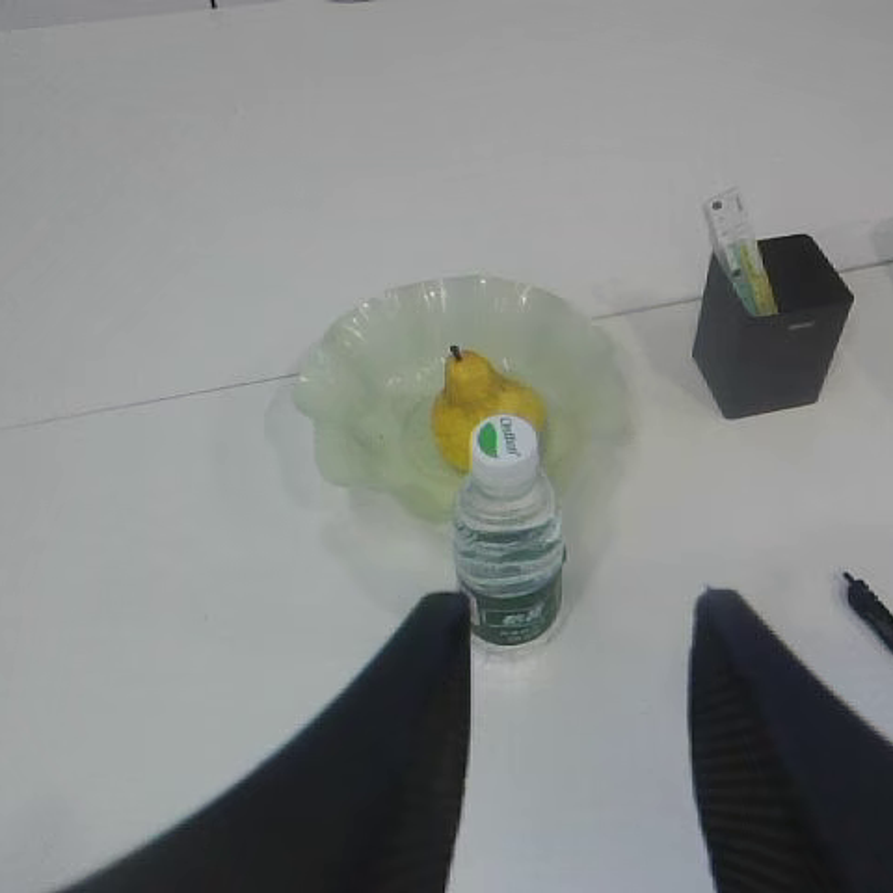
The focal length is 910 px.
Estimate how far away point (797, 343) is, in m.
0.61
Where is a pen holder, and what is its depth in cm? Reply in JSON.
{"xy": [761, 363], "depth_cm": 61.9}
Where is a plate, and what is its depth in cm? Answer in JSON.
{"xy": [369, 382], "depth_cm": 65.2}
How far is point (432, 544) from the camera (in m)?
0.59
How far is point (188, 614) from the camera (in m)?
0.55
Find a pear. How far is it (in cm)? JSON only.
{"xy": [473, 395], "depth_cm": 57.5}
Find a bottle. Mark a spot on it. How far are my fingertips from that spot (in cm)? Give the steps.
Where the fingertips would meet: pixel (579, 657), depth ≈ 12.0 cm
Bottle: pixel (510, 549), depth ≈ 44.8 cm
Forward = object depth − fingertip depth = 44.8 − 12.0 = 32.8 cm
Right of the fingertips ≈ -2.8 cm
Down from the fingertips ≈ 3.4 cm
Straight-line distance = √(forward² + right² + down²) = √(32.8² + (-2.8)² + 3.4²) = 33.1 cm
